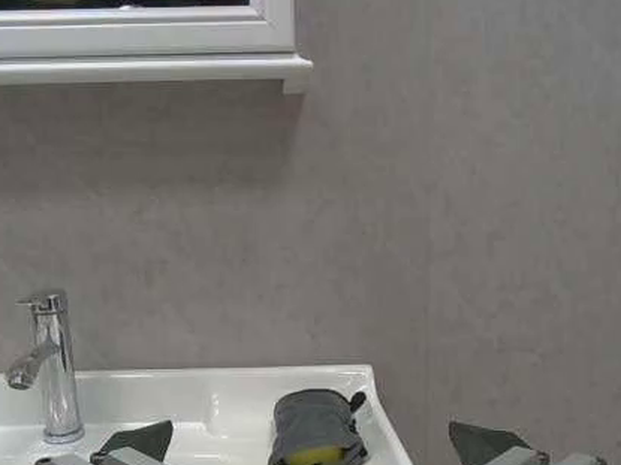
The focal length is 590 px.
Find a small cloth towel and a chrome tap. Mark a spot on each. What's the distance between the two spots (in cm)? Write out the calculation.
Small cloth towel: pixel (311, 417), depth ≈ 65.5 cm
Chrome tap: pixel (48, 362), depth ≈ 70.8 cm
Difference in the image plane ≈ 32.2 cm
Depth difference = 70.8 − 65.5 = 5.3 cm
Straight-line distance = √(difference in the image plane² + depth difference²) = √(32.2² + 5.3²) = 32.6 cm
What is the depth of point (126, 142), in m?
0.76
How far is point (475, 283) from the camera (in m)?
0.81
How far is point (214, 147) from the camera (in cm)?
76.8
